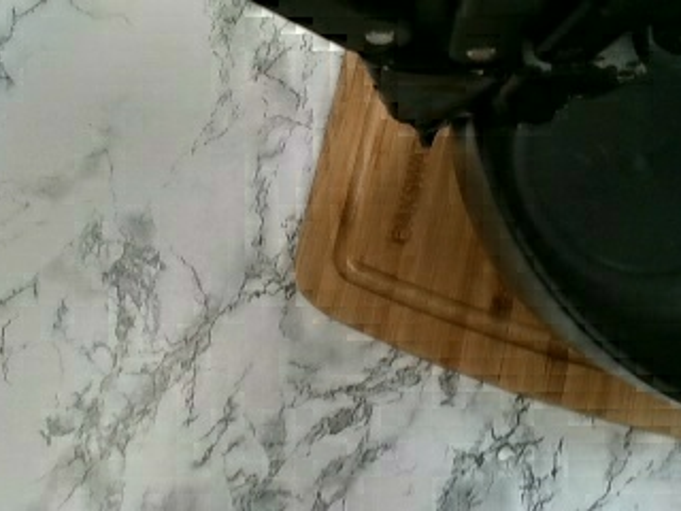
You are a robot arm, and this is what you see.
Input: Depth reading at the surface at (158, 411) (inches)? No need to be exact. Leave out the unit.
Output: 11
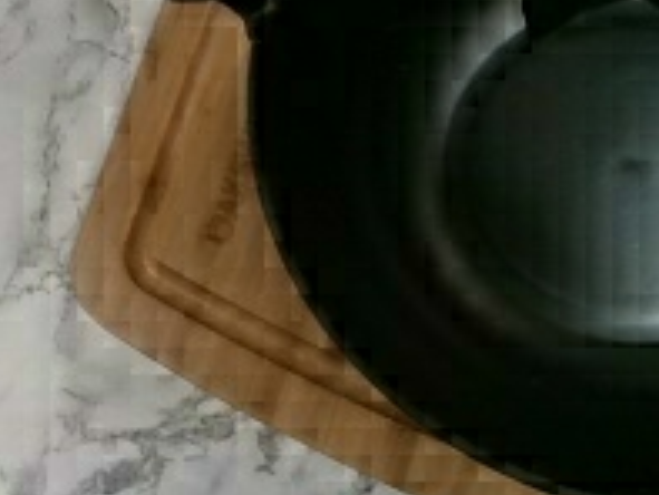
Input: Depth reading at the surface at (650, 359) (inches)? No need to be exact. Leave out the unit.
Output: 10
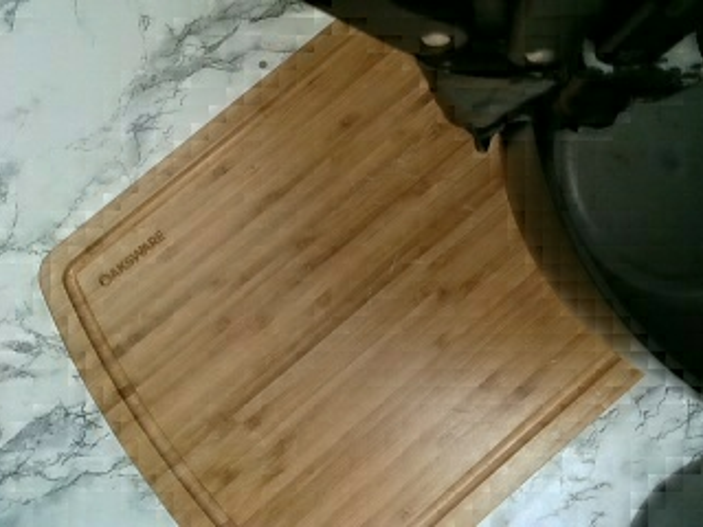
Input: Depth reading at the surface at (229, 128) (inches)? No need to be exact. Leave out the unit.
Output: 18
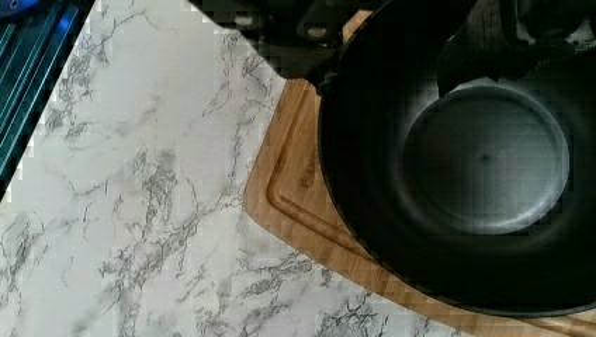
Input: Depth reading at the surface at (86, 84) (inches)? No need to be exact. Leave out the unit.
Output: 15
